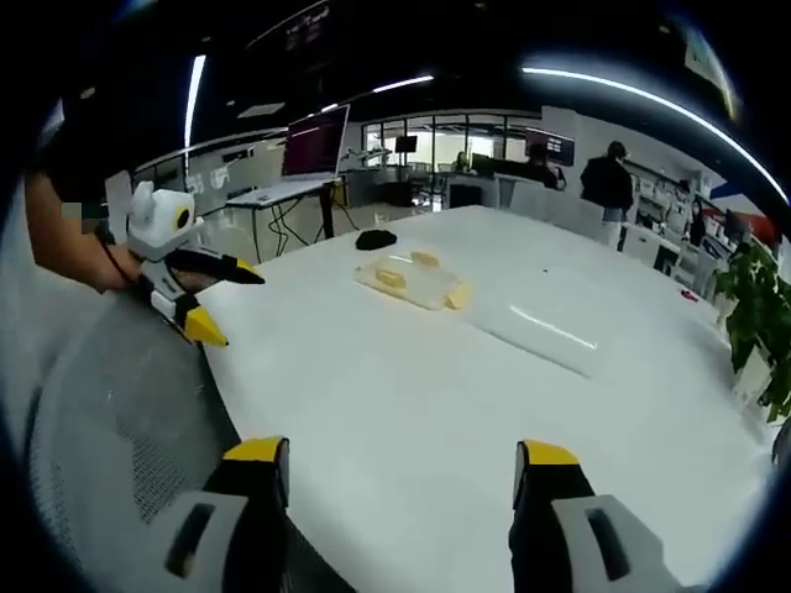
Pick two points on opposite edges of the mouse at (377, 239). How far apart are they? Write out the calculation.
True span ~ 9.7 cm
Endpoints: (356, 239), (397, 239)
Span in pixels = 397 - 356 = 41 px
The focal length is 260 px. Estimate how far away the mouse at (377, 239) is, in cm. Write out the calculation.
Depth = focal length * true span / span in pixels = 260 * 9.7 / 41 = 61.5 cm
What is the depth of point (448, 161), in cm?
417.2
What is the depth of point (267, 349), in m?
0.301
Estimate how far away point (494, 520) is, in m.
0.138
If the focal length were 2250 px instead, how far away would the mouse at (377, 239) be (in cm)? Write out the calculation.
Depth = focal length * true span / span in pixels = 2250 * 9.7 / 41 = 532.3 cm
